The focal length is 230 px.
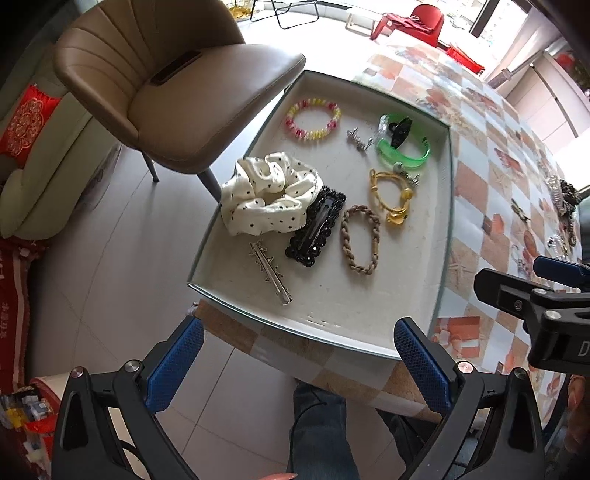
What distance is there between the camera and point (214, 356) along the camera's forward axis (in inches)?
27.75

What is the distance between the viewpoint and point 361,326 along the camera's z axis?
0.195 m

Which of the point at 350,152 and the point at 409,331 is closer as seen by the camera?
the point at 409,331

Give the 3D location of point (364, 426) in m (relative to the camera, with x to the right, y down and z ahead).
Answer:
(0.254, 0.662, 0.655)

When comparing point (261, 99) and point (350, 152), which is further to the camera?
point (261, 99)

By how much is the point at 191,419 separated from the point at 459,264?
0.975 m

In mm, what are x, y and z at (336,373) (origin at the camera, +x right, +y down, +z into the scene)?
(36, 112, 187)

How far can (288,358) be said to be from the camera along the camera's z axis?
191 mm

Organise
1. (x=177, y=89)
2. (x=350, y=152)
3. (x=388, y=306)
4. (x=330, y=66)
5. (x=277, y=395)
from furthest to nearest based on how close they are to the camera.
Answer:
(x=330, y=66)
(x=277, y=395)
(x=177, y=89)
(x=350, y=152)
(x=388, y=306)

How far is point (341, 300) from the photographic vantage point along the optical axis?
0.652 feet

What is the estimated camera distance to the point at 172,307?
0.731 m

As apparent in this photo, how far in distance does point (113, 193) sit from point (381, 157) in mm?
1167

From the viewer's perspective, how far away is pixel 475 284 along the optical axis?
99mm

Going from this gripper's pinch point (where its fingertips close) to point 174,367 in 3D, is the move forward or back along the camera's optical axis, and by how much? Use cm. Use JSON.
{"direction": "back", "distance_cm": 5.4}

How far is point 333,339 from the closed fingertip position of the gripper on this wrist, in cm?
7.5

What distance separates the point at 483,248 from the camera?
222 millimetres

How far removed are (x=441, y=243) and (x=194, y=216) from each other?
818 mm

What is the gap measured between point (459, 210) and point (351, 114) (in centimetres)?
18.2

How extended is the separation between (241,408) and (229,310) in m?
0.710

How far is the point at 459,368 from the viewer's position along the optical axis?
62 millimetres

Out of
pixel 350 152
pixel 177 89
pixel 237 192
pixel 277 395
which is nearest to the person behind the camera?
pixel 237 192

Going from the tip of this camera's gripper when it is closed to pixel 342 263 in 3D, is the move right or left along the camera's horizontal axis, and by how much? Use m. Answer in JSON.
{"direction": "right", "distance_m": 0.041}

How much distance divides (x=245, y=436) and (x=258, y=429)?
7.1cm

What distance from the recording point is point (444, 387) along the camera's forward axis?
5.9 cm

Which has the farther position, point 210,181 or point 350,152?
point 210,181

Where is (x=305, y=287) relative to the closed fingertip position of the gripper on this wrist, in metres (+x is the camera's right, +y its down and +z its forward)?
(0.007, -0.004, 0.069)

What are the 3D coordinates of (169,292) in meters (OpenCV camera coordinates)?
(-0.478, 0.148, 0.741)
